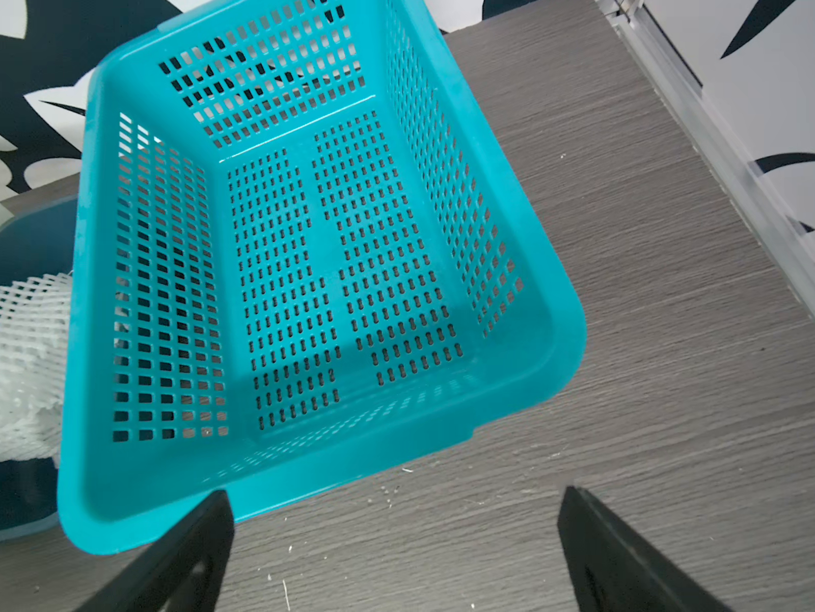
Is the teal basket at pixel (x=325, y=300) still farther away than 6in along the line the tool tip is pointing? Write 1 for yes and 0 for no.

1

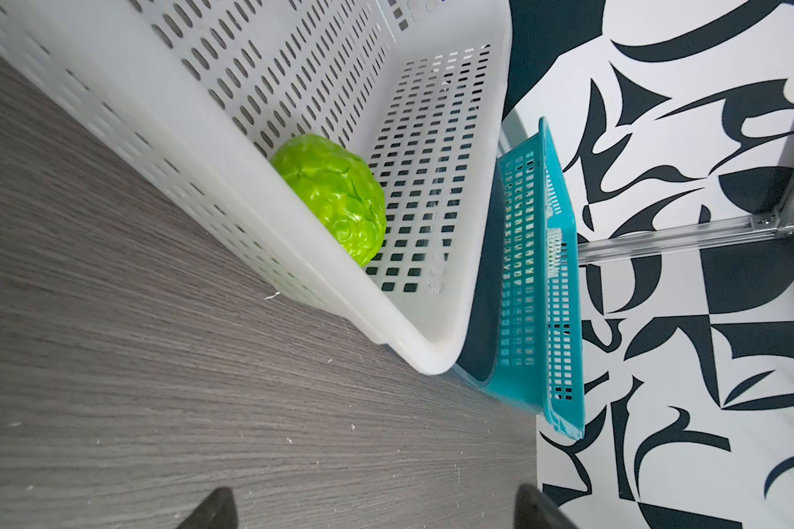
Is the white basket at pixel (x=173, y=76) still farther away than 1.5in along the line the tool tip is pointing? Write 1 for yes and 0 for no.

0

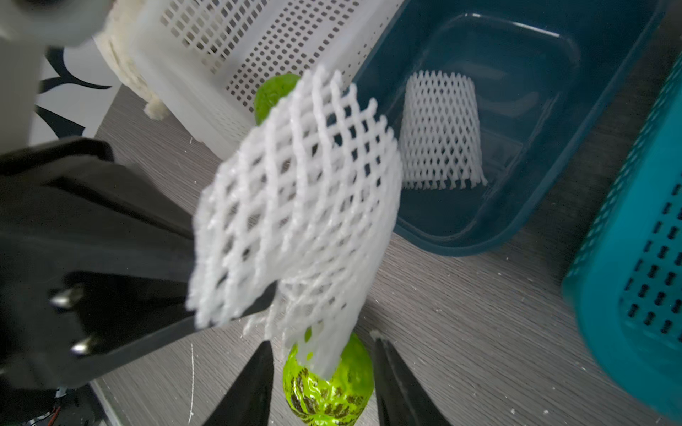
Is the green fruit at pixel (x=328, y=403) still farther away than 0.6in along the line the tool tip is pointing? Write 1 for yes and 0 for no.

1

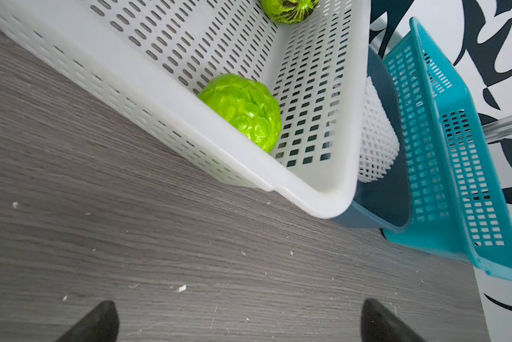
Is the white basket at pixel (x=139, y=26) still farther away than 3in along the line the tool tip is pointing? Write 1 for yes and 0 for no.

1

